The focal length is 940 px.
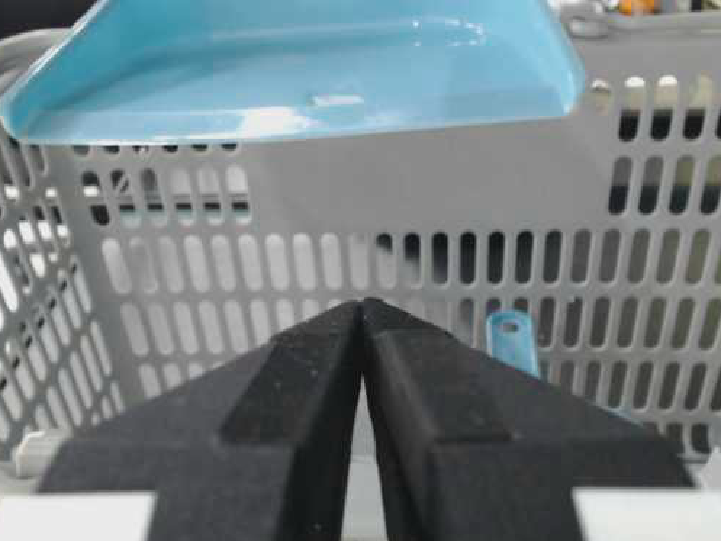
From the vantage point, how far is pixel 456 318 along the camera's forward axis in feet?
1.448

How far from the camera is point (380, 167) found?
1.317ft

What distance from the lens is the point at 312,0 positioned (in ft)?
1.142

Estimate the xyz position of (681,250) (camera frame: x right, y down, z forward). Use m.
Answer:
(0.136, -0.009, 0.401)

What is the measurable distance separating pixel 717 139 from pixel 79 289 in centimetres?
28.4

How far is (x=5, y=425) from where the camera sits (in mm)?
370

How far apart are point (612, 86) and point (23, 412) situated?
0.269 meters

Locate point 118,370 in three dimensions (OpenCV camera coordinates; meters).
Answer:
(-0.120, 0.049, 0.463)

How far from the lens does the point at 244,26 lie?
0.350 m

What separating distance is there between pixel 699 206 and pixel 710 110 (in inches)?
2.01

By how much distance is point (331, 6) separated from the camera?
0.347m

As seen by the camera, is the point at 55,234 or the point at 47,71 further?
the point at 55,234

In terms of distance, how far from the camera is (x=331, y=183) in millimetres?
407

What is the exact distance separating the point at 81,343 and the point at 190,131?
0.657 feet

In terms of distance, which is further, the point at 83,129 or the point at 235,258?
the point at 235,258

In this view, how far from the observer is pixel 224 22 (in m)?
0.350

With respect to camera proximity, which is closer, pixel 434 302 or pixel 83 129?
pixel 83 129
